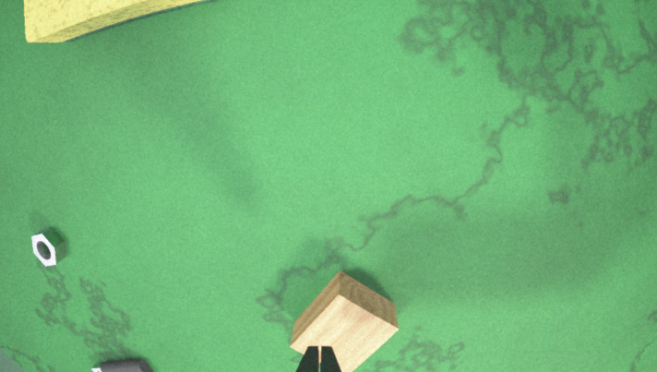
Is the USB stick located at column 124, row 370 at less than 7.7 cm from the camera? Return a boolean. -> False
From the camera, how far is the nut located at column 53, row 245? Tell me briefly. -> Around 16.4 cm.
Depth-wise, which is further back, pixel column 567, row 55 or pixel column 650, row 287? Answer in a sentence. -> Pixel column 650, row 287 is the more distant one.
Say the depth of the block located at column 346, row 322. Answer in a sentence. -> Its depth is about 15.2 cm.
How far is the nut located at column 53, row 245 to the USB stick located at column 124, row 370? Tell me briefly. -> About 9.2 cm, straight-line.
Would you say pixel column 289, row 109 or pixel column 125, row 369 is farther from the camera? Answer in a sentence. -> Pixel column 125, row 369, it's more distant.
